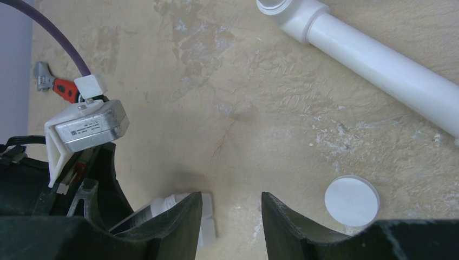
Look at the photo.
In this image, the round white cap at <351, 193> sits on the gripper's right.
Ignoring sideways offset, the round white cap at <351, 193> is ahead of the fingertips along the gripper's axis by 2.0 centimetres.
